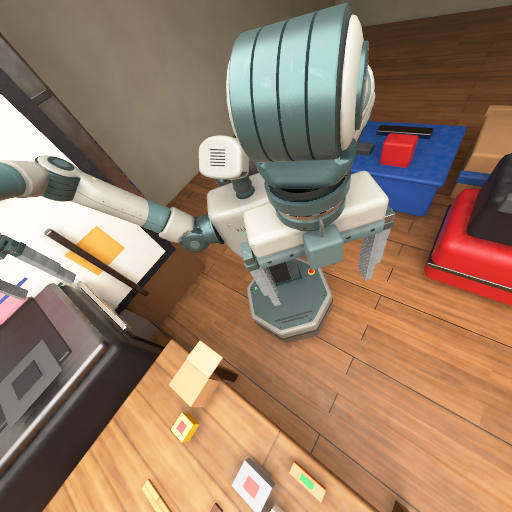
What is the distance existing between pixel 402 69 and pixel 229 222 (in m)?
3.970

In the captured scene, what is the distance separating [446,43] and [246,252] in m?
4.937

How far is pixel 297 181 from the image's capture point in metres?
0.173

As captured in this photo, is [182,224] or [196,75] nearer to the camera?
[182,224]

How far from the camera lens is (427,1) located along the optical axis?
3.684 meters

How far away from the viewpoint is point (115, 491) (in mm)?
784

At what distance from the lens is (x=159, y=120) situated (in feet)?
8.261

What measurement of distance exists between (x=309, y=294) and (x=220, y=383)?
0.835 m

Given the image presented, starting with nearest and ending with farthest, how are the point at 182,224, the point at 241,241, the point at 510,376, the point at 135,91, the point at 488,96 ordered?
1. the point at 182,224
2. the point at 241,241
3. the point at 510,376
4. the point at 135,91
5. the point at 488,96

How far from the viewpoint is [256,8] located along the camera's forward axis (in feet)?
9.836

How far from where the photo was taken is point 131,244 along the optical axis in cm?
150.3

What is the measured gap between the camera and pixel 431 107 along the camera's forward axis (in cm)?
258.2

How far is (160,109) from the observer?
2487 millimetres

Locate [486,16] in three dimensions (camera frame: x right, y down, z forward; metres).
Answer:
(3.285, -3.413, 3.316)

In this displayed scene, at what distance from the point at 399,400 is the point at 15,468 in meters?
1.721

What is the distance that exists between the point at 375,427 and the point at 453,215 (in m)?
1.305

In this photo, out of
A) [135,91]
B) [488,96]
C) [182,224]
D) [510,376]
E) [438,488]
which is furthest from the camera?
[488,96]

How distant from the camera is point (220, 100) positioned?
3.046 metres

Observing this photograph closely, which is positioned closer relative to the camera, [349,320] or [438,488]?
[438,488]

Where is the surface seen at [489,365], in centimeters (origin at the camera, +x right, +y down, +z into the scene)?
(129.3, 60.7, 128.9)

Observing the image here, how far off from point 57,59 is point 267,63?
103.92 inches

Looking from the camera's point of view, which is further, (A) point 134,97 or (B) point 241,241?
(A) point 134,97

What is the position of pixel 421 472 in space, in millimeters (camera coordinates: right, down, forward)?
(813, 1064, 1144)
